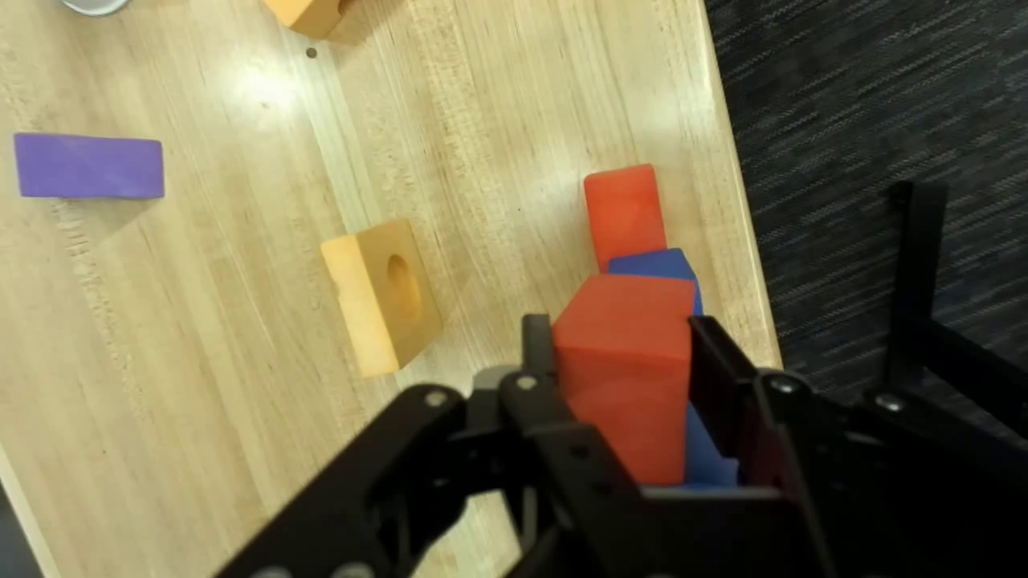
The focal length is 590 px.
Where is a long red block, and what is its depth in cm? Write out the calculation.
Pixel: (622, 199)
Edges: (590, 224), (660, 212)
Size in pixels = sqrt((660 - 590)^2 + (224 - 212)^2) = 71 px
Actual size: about 3.6 cm
Depth = focal length * actual size / size in pixels = 590 * 3.6 / 71 = 29.9 cm
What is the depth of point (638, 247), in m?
0.301
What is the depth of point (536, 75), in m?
0.332
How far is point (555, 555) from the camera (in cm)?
8.2
